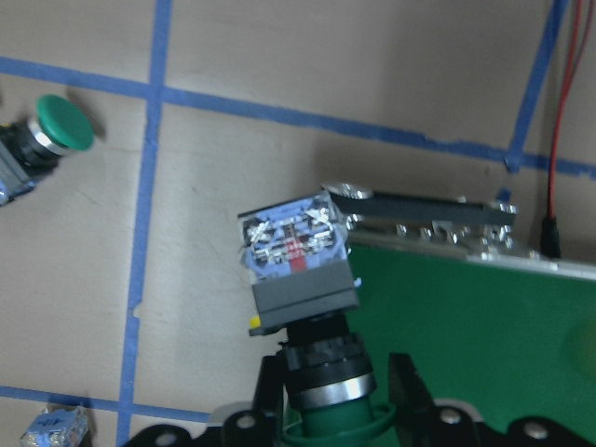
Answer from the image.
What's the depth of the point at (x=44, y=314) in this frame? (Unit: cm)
About 30.4 cm from the camera.
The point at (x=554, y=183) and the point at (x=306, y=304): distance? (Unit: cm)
Looks like 23.0 cm.
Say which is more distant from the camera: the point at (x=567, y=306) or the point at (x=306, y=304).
Looks like the point at (x=567, y=306).
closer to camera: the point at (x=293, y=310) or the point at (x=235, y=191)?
Should be the point at (x=293, y=310).
